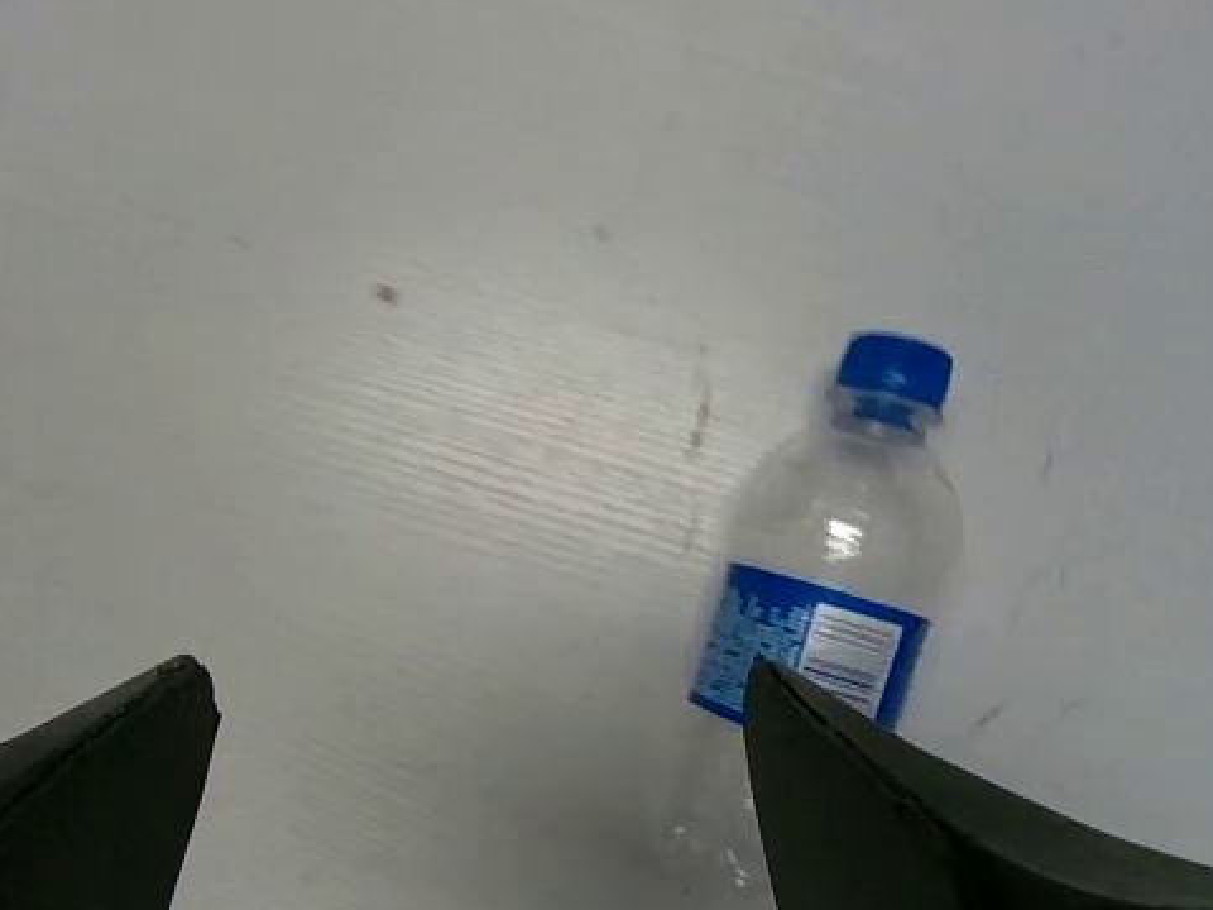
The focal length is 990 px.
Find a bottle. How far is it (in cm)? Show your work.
Location: (847, 519)
Edges: (723, 574), (919, 646)
Size in pixels = √((919 − 723)² + (646 − 574)²) = 209 px
Actual size ≈ 5.4 cm
Distance from the camera = focal length × actual size ÷ size in pixels = 990 × 5.4 ÷ 209 = 25.6 cm
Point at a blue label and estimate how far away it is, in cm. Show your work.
Location: (857, 645)
Edges: (711, 633), (904, 692)
Size in pixels = √((904 − 711)² + (692 − 633)²) = 202 px
Actual size ≈ 5.2 cm
Distance from the camera = focal length × actual size ÷ size in pixels = 990 × 5.2 ÷ 202 = 25.5 cm
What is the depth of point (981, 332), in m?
0.302
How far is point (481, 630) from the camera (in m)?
0.324
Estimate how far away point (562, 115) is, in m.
0.319
